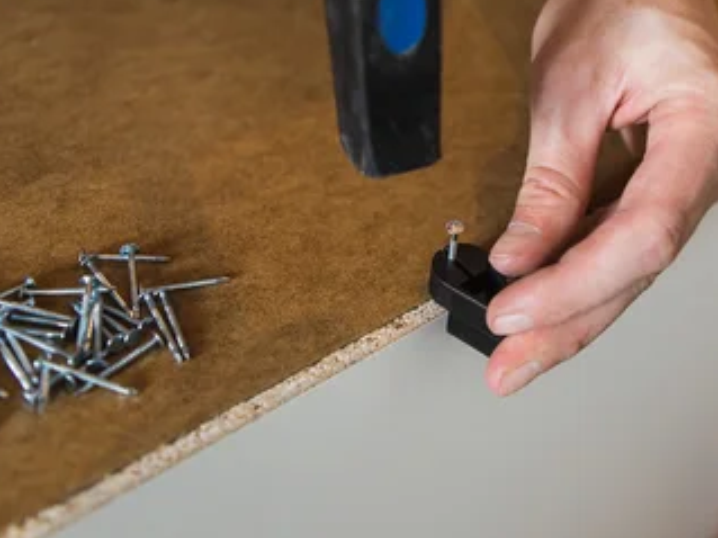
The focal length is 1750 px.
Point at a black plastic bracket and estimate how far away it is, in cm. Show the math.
Pixel: (467, 293)
Endpoints: (458, 246), (485, 354)
Size in pixels = sqrt((485 - 458)**2 + (354 - 246)**2) = 111 px
Physical size ~ 3.2 cm
Distance = focal length * physical size / size in pixels = 1750 * 3.2 / 111 = 50.5 cm
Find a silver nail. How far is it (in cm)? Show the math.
Pixel: (86, 379)
Endpoints: (37, 361), (136, 392)
Size in pixels = sqrt((136 - 37)**2 + (392 - 361)**2) = 104 px
Physical size ~ 2.7 cm
Distance = focal length * physical size / size in pixels = 1750 * 2.7 / 104 = 45.4 cm
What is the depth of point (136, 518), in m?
0.453
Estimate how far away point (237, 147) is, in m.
0.553
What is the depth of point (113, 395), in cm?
46.3
